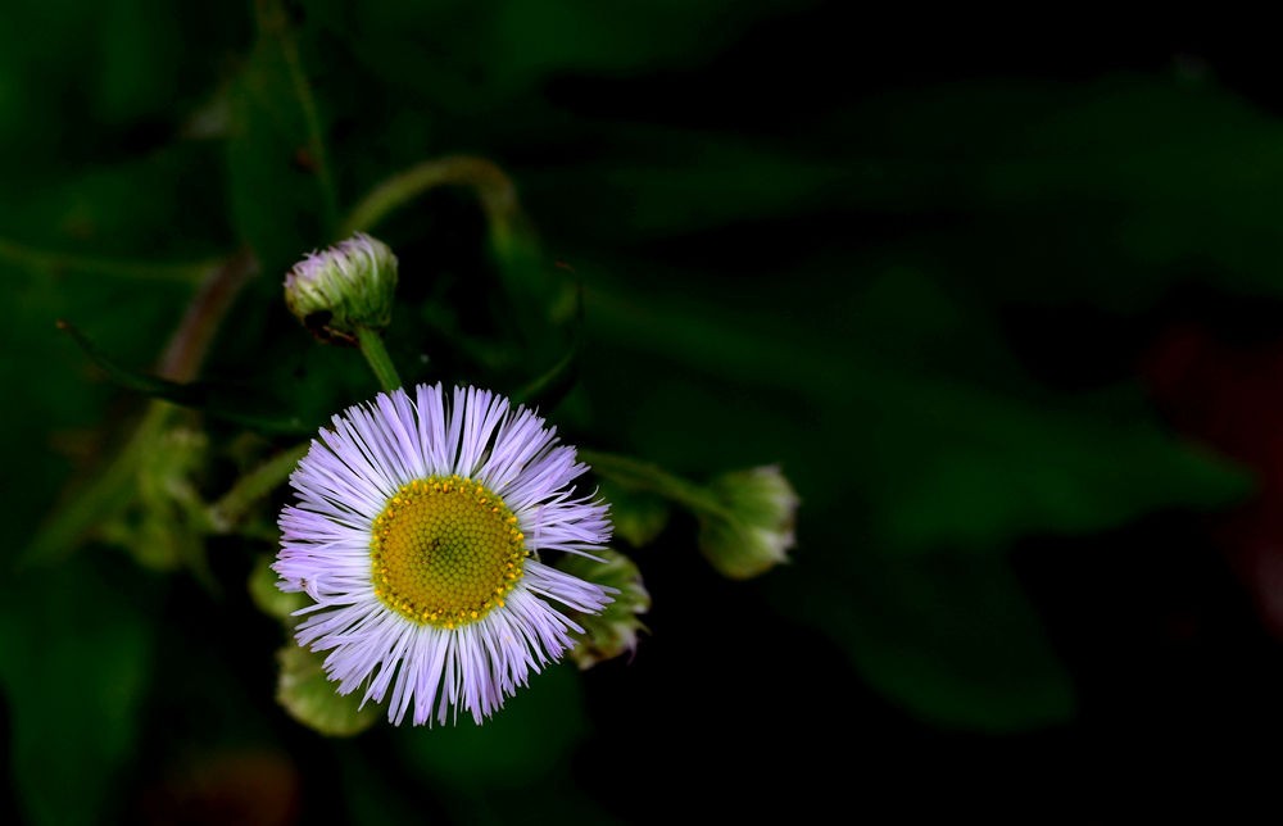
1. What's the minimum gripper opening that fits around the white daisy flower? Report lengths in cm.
1.8 cm
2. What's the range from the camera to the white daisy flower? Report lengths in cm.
9.4 cm
